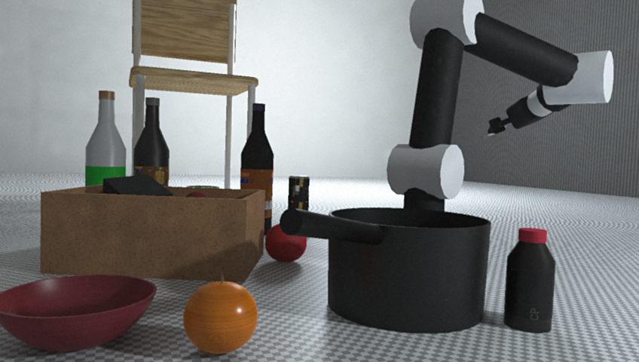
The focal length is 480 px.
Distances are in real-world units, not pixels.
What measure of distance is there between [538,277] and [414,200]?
252mm

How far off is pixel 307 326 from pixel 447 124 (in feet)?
1.31

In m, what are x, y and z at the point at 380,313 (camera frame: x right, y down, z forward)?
(0.066, 0.145, 0.531)

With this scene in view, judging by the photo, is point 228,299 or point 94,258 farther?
point 94,258

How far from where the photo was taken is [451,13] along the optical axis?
2.470 feet

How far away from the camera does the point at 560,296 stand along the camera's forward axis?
2.259 feet

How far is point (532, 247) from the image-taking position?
543mm

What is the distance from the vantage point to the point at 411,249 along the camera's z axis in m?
0.52

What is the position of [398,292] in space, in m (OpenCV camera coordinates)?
(0.085, 0.120, 0.523)

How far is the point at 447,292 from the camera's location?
52.5 cm

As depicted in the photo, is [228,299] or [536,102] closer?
[228,299]

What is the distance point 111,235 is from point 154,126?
1.375 feet

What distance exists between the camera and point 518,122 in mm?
966

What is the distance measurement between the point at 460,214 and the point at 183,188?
0.50m

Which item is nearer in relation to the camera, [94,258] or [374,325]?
[374,325]

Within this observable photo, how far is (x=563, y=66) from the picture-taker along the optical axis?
80.1 centimetres

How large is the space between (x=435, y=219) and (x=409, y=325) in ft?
0.69

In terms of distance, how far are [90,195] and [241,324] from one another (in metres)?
0.39

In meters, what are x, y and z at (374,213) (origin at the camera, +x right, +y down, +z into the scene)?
(0.081, 0.047, 0.706)

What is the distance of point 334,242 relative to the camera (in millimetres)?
579

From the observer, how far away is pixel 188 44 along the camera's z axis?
2.03 metres

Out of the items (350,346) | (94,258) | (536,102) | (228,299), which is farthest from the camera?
(536,102)

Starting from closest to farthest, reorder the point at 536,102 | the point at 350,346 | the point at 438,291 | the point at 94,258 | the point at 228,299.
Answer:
the point at 228,299, the point at 350,346, the point at 438,291, the point at 94,258, the point at 536,102
